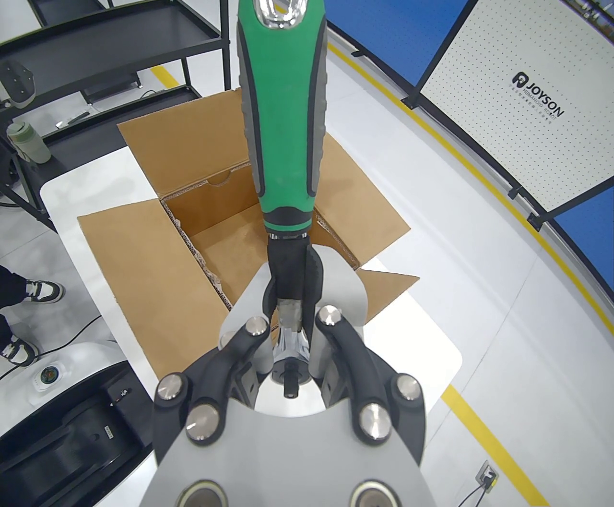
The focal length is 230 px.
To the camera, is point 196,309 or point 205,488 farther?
point 196,309

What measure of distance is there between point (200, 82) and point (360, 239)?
2009mm

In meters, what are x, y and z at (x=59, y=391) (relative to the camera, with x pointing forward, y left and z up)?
(0.606, 0.645, -0.374)

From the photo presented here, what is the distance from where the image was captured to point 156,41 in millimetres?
676

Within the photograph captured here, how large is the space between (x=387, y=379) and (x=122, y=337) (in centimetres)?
54.4

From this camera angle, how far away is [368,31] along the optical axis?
6.583 feet

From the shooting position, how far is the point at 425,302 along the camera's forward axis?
1.31 metres

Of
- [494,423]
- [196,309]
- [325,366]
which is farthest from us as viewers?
[494,423]

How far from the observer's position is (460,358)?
553 mm

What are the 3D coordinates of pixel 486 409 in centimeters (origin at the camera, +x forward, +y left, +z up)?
(109.5, -96.6, -77.6)

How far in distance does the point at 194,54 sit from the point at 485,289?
190.7 cm

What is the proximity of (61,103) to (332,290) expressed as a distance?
2174 mm

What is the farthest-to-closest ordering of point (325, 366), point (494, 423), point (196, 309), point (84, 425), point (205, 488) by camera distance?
point (494, 423) → point (84, 425) → point (196, 309) → point (325, 366) → point (205, 488)

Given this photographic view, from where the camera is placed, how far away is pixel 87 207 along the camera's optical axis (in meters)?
0.54

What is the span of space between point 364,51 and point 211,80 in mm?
1544

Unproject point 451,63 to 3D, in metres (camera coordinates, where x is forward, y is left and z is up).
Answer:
(1.694, -1.254, 1.528)

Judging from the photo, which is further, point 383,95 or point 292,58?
point 383,95

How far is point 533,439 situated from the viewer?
1.06 meters

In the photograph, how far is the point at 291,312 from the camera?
11.5 centimetres

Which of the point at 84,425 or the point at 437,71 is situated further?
the point at 437,71

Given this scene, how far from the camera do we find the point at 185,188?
16.76 inches

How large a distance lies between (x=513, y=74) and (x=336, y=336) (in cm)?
243.1

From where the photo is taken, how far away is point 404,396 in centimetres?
6.6
